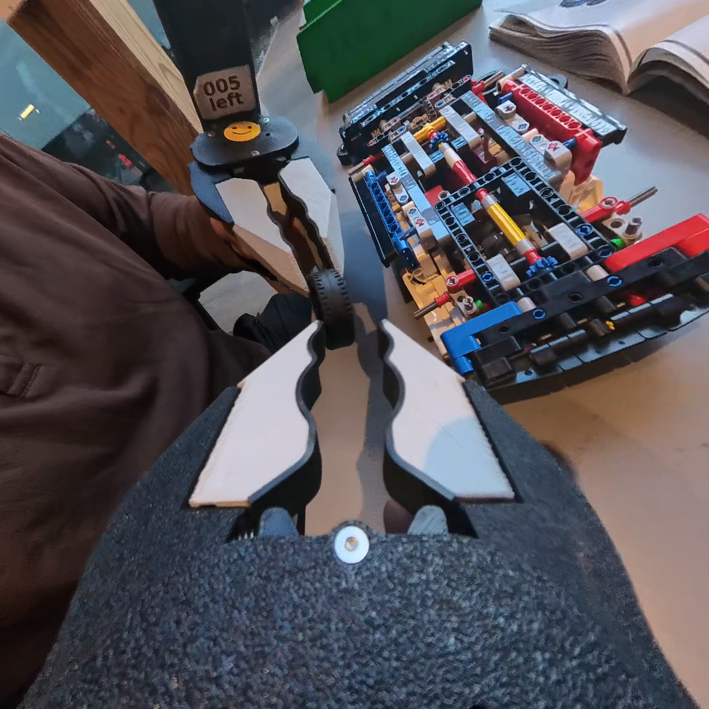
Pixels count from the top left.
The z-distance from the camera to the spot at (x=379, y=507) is 7.0 inches.
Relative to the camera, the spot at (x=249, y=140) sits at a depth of 8.1 inches.
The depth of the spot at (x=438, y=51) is 9.7 inches.
